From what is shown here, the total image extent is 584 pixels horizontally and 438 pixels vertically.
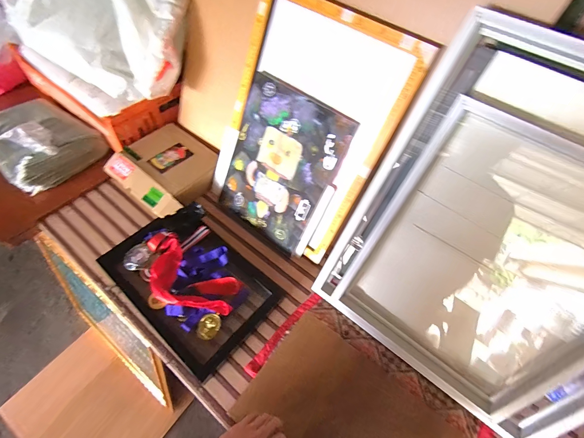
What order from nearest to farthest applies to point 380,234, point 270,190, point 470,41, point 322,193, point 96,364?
point 470,41 → point 380,234 → point 322,193 → point 270,190 → point 96,364

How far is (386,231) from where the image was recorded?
0.615m

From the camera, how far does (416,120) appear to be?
0.531 m

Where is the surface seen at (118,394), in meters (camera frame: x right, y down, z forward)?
(-0.736, 0.743, 1.246)

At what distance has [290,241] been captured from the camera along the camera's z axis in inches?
32.13

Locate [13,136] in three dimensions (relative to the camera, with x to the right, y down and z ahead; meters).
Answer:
(-0.887, -0.262, 0.937)

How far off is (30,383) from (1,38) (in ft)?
4.368

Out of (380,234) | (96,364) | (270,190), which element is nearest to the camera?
(380,234)

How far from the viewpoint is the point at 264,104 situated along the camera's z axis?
74.5 centimetres

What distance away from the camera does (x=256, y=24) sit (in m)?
0.696

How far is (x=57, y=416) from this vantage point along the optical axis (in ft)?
3.930

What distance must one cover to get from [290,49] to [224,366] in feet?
2.515

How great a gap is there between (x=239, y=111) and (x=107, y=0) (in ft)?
1.603

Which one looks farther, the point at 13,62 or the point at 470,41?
the point at 13,62

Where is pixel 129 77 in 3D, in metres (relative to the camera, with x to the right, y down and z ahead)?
(-0.499, -0.436, 0.905)

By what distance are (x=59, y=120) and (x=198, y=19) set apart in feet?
2.004

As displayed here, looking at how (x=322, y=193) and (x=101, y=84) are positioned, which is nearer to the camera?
(x=322, y=193)

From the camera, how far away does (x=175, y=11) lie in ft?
2.678

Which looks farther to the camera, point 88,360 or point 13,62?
point 88,360

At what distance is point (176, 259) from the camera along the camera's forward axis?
29.77 inches

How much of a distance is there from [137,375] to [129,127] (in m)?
1.047

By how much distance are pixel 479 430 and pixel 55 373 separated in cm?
154.3

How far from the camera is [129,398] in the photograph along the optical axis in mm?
1238
